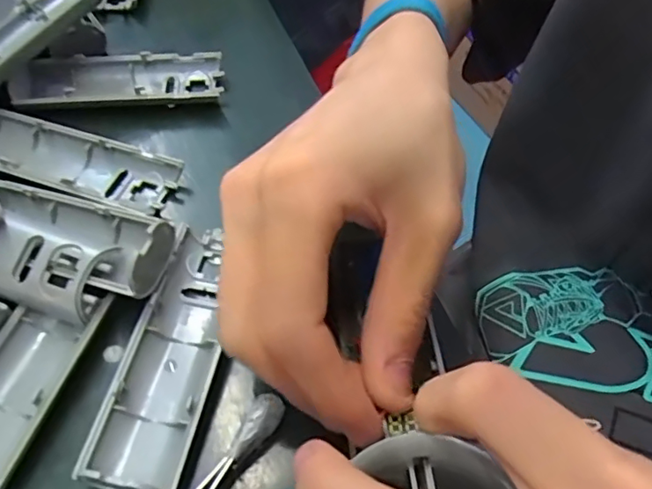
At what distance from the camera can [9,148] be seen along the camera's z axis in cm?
26.6

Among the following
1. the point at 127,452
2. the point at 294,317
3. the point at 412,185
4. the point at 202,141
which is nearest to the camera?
the point at 294,317

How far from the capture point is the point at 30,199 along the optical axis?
0.750ft

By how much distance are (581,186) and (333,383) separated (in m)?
0.206

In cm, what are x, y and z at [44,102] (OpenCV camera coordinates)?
(-14.4, -7.3, 27.7)

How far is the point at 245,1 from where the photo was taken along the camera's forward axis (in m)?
0.361

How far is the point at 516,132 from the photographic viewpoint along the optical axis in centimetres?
32.2

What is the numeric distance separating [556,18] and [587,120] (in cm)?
5.3

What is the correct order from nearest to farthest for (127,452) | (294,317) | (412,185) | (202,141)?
(294,317), (412,185), (127,452), (202,141)

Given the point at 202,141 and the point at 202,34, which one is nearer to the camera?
the point at 202,141

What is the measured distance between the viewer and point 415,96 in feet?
0.575

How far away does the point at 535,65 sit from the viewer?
11.60 inches

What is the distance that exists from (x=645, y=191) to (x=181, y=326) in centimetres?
21.0

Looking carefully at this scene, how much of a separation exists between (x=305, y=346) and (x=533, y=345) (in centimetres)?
23.2

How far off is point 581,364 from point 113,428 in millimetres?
253

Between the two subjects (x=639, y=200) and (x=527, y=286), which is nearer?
(x=639, y=200)

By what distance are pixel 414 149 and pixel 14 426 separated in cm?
16.9

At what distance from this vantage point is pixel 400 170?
16.7 cm

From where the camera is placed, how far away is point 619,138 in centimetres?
25.8

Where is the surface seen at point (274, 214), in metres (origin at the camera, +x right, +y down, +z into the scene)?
(-0.014, -0.008, 0.147)

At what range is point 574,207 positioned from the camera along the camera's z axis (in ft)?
0.991

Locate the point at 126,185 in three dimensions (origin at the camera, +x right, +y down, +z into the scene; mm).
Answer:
(-94, -28, 257)

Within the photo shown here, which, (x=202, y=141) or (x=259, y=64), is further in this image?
(x=259, y=64)
